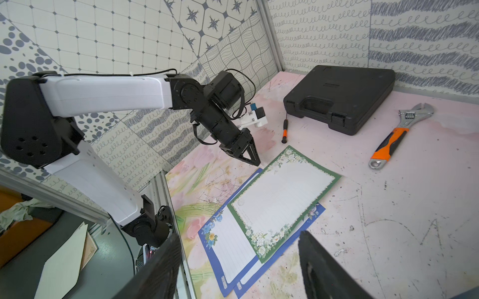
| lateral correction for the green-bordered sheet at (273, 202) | right |
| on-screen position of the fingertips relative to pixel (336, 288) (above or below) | above |
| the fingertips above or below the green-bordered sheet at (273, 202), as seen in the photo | below |
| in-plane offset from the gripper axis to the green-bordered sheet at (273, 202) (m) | right 0.088, down 0.218 |
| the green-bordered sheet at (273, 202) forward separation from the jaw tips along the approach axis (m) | 0.255 |
